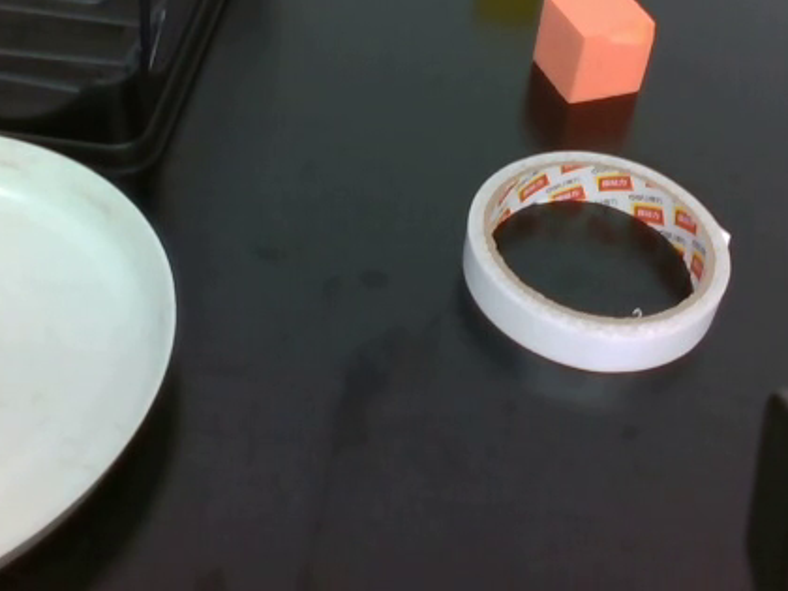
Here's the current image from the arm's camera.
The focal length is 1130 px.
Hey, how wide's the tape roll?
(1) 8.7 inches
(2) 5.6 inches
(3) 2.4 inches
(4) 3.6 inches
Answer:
4
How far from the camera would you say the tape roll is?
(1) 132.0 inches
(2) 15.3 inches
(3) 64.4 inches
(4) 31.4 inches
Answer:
2
